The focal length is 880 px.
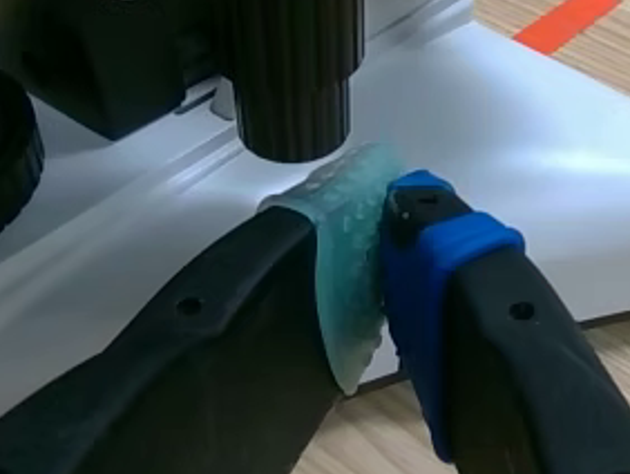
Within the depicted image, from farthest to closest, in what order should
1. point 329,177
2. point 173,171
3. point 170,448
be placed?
point 173,171 → point 329,177 → point 170,448

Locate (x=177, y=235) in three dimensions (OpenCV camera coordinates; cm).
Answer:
(-2.8, 0.0, 18.8)

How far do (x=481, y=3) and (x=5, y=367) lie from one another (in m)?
0.28

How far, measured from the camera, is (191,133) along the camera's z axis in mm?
199

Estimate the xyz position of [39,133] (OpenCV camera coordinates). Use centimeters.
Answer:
(-5.6, -2.2, 18.9)

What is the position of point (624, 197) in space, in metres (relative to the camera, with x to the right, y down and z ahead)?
(0.079, -0.010, 0.215)

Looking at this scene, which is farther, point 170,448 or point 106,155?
point 106,155

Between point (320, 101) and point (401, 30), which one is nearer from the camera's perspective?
point (320, 101)

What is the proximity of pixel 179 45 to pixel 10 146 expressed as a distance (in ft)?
0.13

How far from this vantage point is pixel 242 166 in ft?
0.65

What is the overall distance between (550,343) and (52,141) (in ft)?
0.46

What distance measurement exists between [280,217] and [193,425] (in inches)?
1.23

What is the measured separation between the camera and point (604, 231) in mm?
213

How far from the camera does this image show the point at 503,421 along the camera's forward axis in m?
0.08

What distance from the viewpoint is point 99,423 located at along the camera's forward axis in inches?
3.02

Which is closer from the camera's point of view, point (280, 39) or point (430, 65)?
point (280, 39)

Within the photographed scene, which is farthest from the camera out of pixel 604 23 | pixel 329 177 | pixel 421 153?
pixel 604 23

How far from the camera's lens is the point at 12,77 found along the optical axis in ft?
0.68

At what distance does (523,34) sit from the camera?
0.36 m

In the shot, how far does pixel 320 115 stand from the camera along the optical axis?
6.33 inches

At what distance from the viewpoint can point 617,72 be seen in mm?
336

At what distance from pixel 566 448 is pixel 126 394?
1.50 inches

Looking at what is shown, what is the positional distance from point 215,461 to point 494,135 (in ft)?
0.49
